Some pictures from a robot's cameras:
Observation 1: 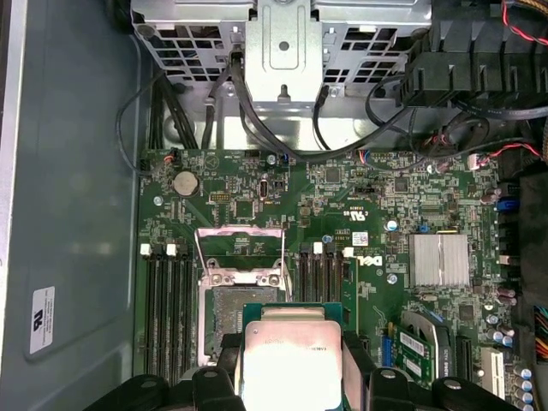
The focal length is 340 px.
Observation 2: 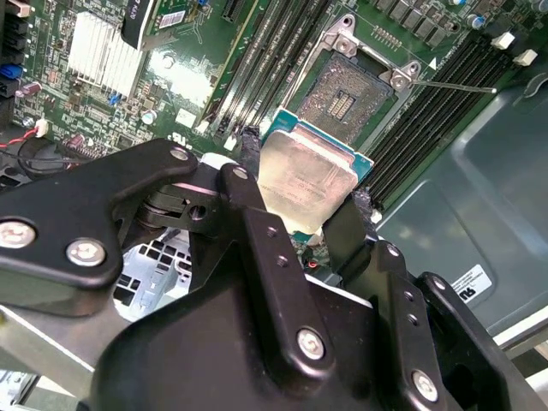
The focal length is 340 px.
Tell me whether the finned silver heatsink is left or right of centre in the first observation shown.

Right

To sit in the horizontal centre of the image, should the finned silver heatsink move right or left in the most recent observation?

Right

